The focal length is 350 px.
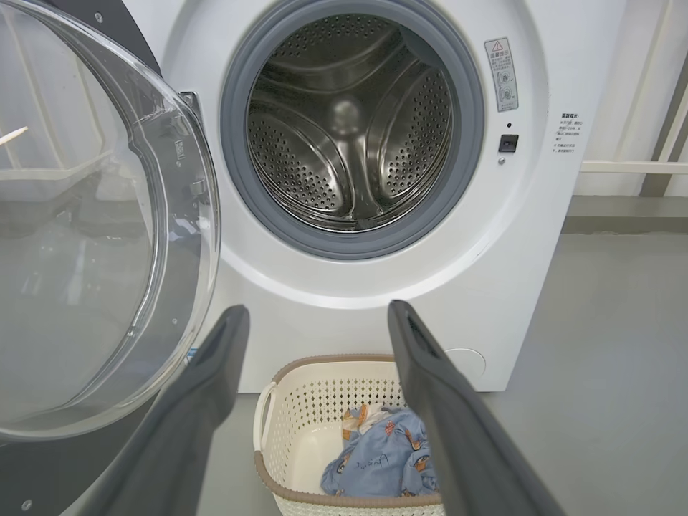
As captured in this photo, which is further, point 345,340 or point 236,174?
point 345,340

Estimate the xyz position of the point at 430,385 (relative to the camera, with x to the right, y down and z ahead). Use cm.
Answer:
(1.9, 2.9, 8.2)

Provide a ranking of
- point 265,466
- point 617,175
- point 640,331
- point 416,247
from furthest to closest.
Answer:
point 617,175 > point 640,331 > point 416,247 > point 265,466

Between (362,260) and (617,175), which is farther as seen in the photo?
(617,175)

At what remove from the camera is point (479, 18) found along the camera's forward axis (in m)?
0.381

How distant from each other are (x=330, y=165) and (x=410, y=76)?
0.238m

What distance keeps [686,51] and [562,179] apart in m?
1.250

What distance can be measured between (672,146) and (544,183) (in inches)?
50.38

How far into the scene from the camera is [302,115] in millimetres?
724

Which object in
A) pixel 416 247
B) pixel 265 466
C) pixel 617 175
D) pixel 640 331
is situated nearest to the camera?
pixel 265 466

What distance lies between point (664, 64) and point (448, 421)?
1665 mm

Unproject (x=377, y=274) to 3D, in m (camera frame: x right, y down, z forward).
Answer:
(0.049, 0.026, 0.544)

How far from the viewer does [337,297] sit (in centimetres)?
55.7

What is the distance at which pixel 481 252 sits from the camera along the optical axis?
50.9 centimetres

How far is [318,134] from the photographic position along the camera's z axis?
2.453 feet

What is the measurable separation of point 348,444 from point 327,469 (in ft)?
0.156

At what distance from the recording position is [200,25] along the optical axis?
0.368 m

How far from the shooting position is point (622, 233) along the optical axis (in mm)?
1332

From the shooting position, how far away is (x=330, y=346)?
1.931 feet

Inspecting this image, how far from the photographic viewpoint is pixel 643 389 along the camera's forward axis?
0.687 m

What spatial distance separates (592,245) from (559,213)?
3.122 feet

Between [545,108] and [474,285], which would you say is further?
[474,285]

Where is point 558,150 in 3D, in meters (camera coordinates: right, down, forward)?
(0.263, -0.131, 0.439)
